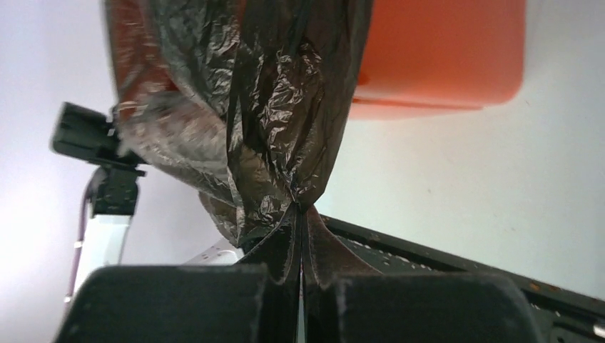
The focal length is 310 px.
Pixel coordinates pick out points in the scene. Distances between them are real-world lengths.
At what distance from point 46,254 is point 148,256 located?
8.68 inches

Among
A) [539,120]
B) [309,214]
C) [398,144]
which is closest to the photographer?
[309,214]

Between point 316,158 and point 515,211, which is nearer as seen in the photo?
point 316,158

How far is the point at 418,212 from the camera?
0.48 metres

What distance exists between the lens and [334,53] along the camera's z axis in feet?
0.43

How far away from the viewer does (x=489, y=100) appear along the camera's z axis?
1.149ft

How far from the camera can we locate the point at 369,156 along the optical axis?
55.3cm

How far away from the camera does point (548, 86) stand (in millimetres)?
345

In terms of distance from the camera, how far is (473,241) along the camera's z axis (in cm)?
42.0

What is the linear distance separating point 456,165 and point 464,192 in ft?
0.13

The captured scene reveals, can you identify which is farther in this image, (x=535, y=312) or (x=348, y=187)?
(x=348, y=187)

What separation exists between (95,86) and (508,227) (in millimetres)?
871

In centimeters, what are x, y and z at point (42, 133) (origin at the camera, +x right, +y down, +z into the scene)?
(-57.8, -8.3, 66.9)

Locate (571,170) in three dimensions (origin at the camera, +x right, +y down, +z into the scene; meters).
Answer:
(0.293, -0.001, 0.334)

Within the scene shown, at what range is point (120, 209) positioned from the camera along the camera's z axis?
1.514ft

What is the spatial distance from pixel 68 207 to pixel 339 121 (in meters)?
0.81

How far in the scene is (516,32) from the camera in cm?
34.8

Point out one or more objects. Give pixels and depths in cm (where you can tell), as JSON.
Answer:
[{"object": "bin", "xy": [442, 57], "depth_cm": 25.9}, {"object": "film", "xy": [278, 107]}]
